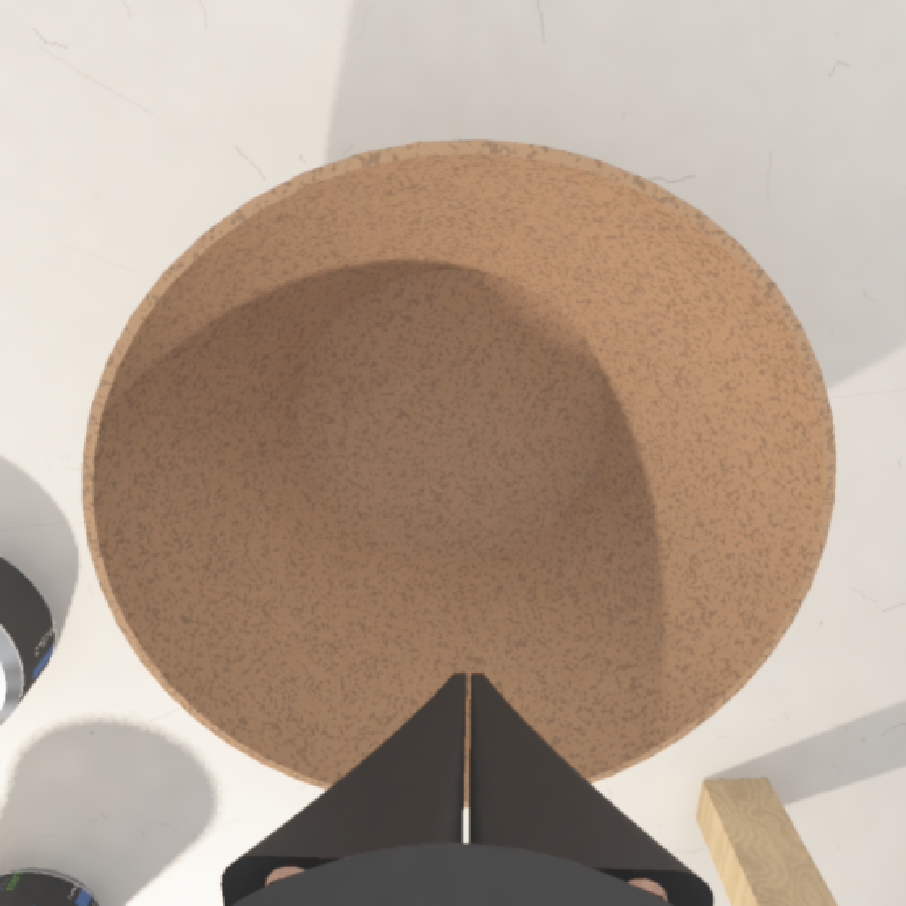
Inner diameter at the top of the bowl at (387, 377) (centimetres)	19.1
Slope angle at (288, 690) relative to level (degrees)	71
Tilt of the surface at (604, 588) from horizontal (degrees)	63
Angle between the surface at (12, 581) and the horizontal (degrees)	90
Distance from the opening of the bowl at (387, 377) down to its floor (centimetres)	8.6
